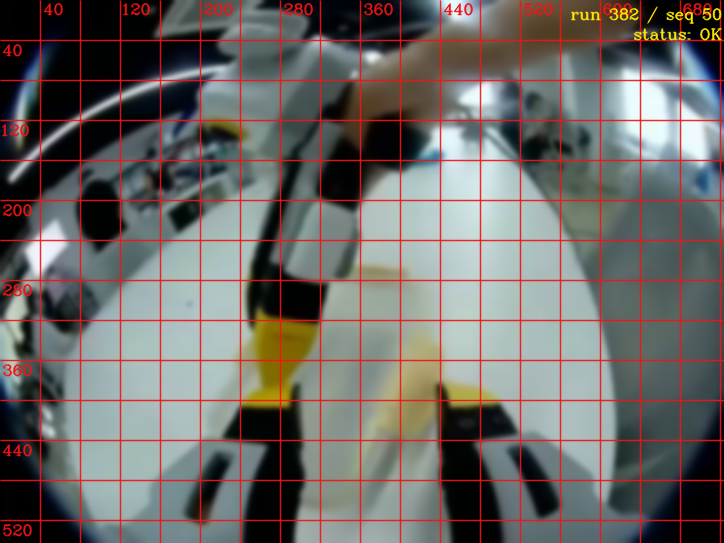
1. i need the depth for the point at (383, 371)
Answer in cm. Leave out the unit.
20.0
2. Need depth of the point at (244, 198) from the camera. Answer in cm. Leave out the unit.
88.0
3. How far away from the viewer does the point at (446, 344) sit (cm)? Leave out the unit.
20.6
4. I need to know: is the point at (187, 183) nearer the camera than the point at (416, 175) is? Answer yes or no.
No.
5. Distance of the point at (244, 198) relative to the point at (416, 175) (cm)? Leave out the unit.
68.2
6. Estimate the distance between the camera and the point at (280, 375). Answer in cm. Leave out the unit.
11.0
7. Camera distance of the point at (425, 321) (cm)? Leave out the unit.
23.4
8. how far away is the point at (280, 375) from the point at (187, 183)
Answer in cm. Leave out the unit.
490.7
